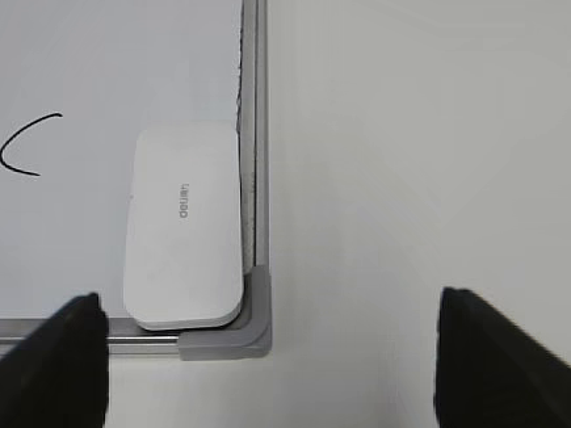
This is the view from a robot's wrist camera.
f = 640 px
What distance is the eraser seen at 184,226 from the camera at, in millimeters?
360

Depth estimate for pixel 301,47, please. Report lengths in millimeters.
476

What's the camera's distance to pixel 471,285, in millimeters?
358

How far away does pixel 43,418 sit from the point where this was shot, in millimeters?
90

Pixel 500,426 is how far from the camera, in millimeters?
92

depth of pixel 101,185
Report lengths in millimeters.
388

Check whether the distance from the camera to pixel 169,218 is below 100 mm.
No

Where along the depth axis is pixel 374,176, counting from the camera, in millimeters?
403

